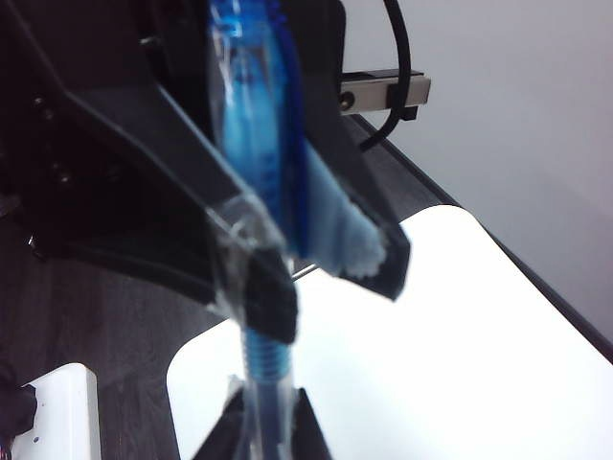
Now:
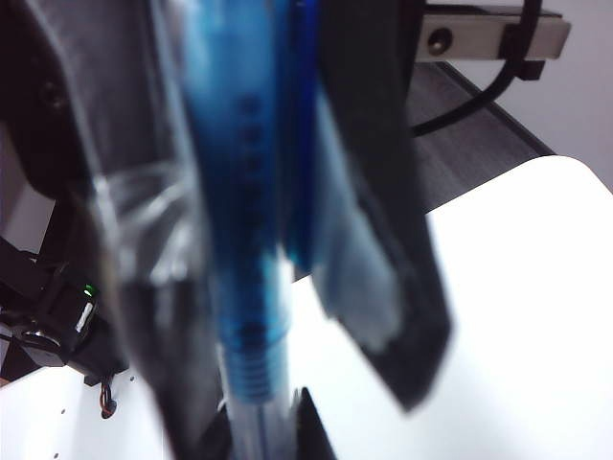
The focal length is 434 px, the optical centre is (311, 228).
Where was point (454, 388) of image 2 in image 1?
[369, 431]
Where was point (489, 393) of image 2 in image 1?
[400, 433]
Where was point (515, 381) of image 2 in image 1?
[422, 420]
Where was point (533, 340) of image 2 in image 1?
[435, 380]
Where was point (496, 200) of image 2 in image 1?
hidden
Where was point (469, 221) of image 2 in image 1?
hidden
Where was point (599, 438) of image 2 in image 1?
out of view
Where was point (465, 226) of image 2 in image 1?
hidden
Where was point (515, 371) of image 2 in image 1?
[422, 410]
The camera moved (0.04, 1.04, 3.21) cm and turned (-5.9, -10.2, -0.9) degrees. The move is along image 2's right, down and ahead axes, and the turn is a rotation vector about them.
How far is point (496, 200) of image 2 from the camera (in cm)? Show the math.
Match in image 1: hidden, so can't triangulate
Depth by eye ≈ 54.5 cm
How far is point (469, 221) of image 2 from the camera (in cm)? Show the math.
Match in image 1: hidden, so can't triangulate
Depth by eye ≈ 54.1 cm
